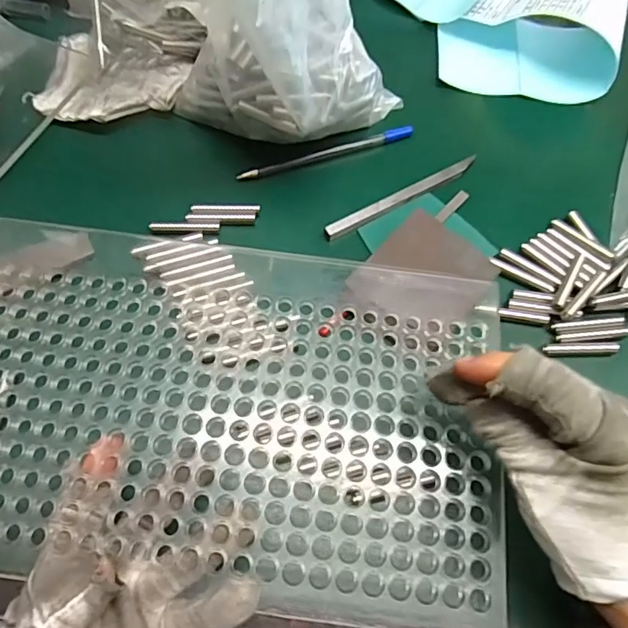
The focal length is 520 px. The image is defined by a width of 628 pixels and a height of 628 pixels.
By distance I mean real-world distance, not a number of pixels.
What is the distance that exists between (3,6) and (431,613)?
0.572 m

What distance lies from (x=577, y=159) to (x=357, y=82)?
19.2 cm

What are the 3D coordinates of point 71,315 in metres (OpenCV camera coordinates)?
(-0.133, 0.001, 0.288)

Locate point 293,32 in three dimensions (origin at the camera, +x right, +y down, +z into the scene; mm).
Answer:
(-12, -165, 308)

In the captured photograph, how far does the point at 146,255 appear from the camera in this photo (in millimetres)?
348

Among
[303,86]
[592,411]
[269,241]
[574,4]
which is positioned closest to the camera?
[592,411]

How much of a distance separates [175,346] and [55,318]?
69 millimetres

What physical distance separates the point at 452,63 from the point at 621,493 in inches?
15.14

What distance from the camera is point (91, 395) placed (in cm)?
27.1

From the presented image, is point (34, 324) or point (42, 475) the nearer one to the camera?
point (42, 475)

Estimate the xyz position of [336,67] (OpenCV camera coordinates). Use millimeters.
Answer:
(15, -161, 342)

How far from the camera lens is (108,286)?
0.297 m

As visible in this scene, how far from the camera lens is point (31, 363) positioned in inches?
10.90

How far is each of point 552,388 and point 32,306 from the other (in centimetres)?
26.6

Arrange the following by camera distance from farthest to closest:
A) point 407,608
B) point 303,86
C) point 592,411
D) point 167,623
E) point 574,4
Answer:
point 574,4 > point 303,86 > point 407,608 > point 167,623 > point 592,411

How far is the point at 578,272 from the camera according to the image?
35.3 centimetres

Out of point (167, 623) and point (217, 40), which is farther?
point (217, 40)

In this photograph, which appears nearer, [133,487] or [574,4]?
[133,487]

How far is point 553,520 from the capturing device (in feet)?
0.693

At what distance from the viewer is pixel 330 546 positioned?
300 millimetres

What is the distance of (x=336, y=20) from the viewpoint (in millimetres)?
332

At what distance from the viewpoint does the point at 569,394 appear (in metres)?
0.200

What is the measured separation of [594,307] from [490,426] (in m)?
0.163
